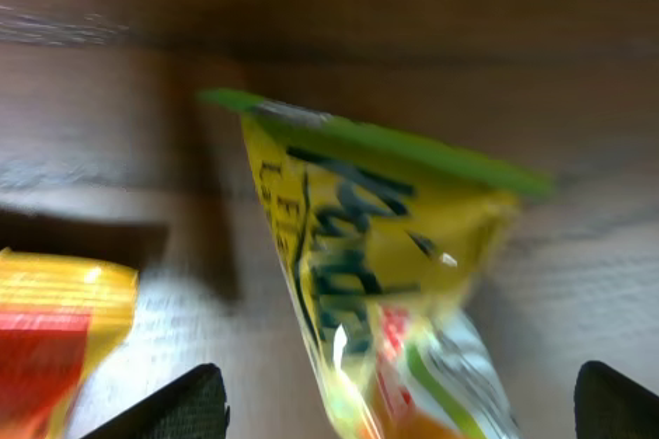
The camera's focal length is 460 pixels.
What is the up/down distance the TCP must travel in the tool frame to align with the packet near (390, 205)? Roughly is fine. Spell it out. up: four centimetres
